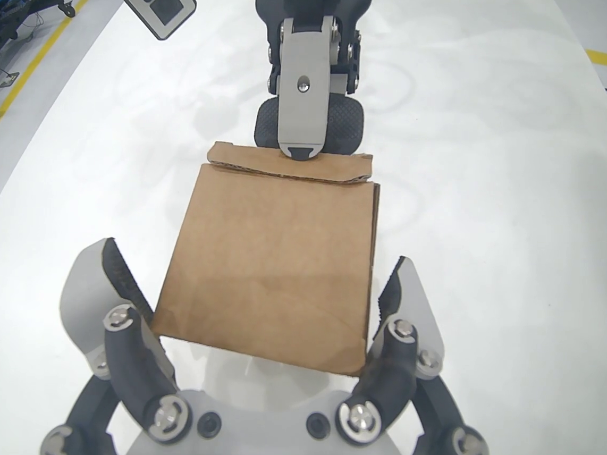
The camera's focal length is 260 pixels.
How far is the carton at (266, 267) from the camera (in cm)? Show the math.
Physical span ≈ 8.8 cm
Endpoints: (257, 356), (279, 151)
Span in pixels = √((279 - 257)² + (356 - 151)²) = 206 px
Distance = focal length · physical span / span in pixels = 260 · 8.8 / 206 = 11.1 cm
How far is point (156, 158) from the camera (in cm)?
23.1
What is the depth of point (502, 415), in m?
0.136
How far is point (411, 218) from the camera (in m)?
0.186
